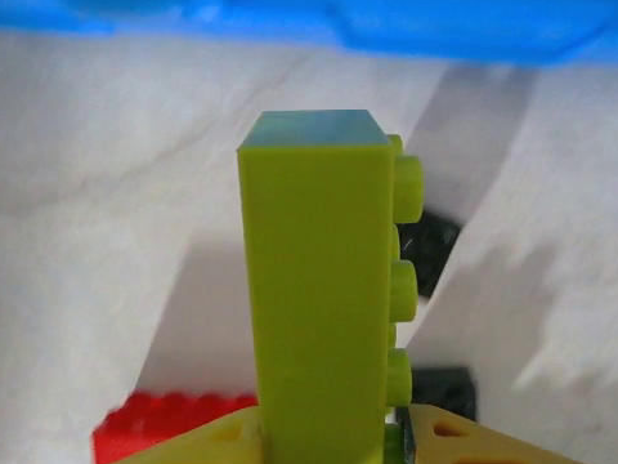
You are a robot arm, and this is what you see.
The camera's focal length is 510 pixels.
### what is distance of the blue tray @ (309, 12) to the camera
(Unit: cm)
14.2

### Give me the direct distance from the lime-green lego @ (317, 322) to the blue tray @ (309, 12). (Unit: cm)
10.1

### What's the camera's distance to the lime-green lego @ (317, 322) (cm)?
7.2

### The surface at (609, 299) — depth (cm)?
18.8

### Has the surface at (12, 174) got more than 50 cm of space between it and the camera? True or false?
false

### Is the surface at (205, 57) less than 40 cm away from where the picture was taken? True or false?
true

